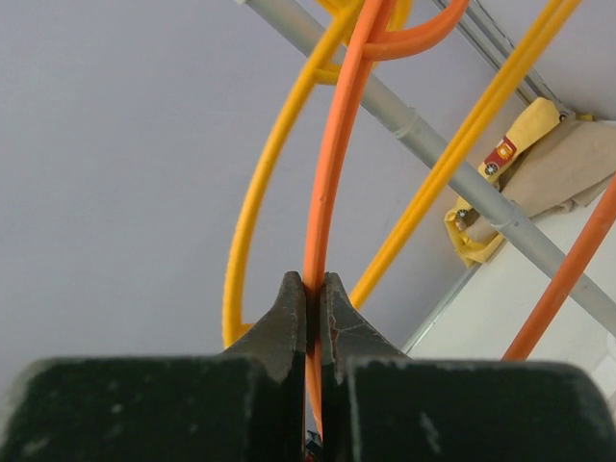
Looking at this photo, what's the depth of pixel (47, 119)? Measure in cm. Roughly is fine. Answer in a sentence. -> The z-distance from the camera to pixel (47, 119) is 54 centimeters.
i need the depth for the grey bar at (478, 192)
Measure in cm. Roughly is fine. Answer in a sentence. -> The depth of the grey bar at (478, 192) is 31 centimeters.
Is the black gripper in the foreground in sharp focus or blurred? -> Somewhat blurred
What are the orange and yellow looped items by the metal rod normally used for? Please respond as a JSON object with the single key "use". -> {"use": "hanging clothes"}
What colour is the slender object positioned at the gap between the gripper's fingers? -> Orange
